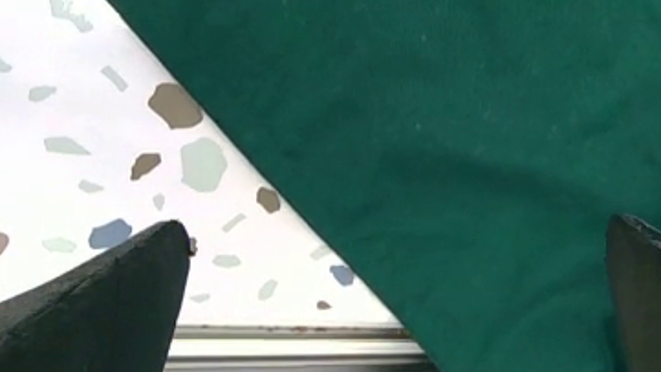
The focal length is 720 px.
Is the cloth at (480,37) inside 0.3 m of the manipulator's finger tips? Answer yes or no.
Yes.

